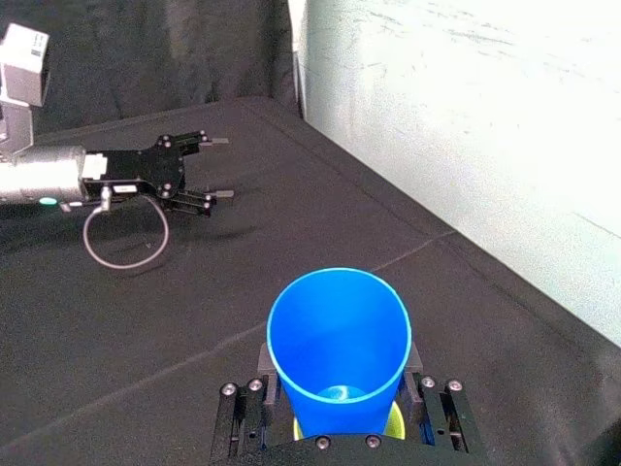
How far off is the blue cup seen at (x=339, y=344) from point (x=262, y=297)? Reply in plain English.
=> It's about 23.0 centimeters.
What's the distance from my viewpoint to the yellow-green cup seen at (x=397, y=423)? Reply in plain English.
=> It's roughly 23.6 centimeters from the lens.
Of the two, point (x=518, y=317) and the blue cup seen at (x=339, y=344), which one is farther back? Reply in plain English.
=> Point (x=518, y=317) sits farther back.
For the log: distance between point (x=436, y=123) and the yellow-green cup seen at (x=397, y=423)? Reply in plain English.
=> Roughly 72.6 centimeters in a straight line.
